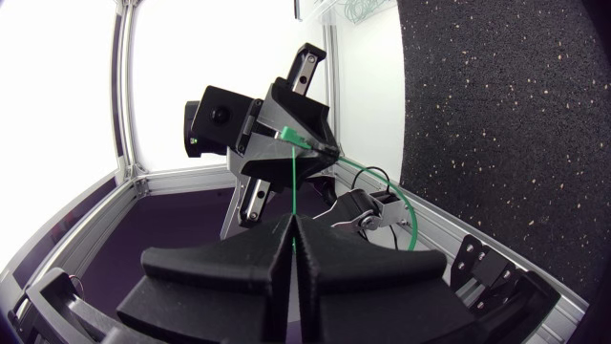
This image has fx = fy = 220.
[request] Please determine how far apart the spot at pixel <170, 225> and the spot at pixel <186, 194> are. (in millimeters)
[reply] Somewhere around 520 mm.
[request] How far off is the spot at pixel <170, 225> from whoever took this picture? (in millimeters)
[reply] Maybe 2195 mm.
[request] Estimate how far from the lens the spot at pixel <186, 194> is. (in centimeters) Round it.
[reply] The spot at pixel <186, 194> sits about 260 cm away.
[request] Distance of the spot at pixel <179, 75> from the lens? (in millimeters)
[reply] Roughly 615 mm from the viewpoint.
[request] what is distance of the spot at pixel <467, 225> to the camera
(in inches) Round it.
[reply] Estimated at 11 in.
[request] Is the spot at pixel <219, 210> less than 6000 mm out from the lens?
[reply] yes
